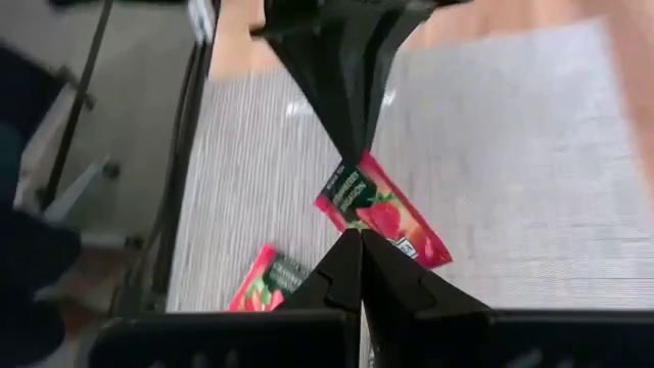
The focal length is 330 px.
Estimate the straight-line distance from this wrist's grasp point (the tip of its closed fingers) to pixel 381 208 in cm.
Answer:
5.8

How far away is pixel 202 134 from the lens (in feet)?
1.07

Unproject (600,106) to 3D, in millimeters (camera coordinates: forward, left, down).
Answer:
(231, -191, -55)

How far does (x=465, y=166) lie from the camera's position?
244 millimetres

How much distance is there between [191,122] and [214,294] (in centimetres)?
17.4

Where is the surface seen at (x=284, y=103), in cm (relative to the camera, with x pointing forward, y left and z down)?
(30.9, 4.3, -7.6)

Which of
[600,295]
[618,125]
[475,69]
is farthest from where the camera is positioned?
[475,69]

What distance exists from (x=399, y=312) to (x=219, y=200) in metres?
0.26

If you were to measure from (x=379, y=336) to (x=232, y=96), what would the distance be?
0.989 ft

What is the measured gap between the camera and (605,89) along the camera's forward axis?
0.23 m

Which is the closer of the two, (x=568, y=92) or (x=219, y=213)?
(x=568, y=92)

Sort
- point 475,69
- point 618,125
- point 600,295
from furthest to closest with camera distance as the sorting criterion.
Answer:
point 475,69 → point 618,125 → point 600,295

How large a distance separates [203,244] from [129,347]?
0.27 metres

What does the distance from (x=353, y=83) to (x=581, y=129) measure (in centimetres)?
18.5

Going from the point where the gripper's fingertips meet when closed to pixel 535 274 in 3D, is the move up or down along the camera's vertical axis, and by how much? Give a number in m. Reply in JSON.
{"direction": "down", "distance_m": 0.039}

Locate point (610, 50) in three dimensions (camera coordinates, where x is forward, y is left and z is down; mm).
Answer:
(240, -206, -99)

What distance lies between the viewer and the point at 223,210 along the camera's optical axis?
292mm

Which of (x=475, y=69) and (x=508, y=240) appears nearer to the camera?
(x=508, y=240)

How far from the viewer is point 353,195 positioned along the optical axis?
174mm

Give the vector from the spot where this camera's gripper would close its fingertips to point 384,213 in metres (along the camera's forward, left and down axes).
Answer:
(0.054, -0.016, -0.005)

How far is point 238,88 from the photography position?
331 mm

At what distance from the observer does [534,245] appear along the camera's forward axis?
8.49 inches

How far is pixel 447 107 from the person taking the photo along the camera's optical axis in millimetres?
262

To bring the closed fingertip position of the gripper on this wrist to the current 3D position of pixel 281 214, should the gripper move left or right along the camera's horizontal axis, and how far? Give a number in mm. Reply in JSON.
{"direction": "left", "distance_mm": 51}

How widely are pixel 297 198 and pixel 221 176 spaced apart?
0.08 meters

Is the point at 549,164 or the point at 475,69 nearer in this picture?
the point at 549,164

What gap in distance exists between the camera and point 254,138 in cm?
30.7
